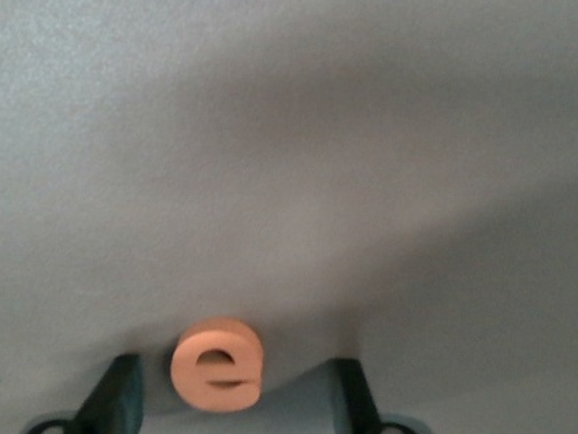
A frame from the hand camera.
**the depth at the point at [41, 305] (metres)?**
about 0.149 metres

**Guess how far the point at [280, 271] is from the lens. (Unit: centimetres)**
about 14.7 centimetres

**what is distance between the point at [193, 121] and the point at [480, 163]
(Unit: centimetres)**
about 7.5 centimetres

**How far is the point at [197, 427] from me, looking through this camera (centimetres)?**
about 16.1 centimetres

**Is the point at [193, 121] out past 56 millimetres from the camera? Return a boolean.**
true

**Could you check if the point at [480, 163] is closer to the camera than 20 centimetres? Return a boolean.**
true

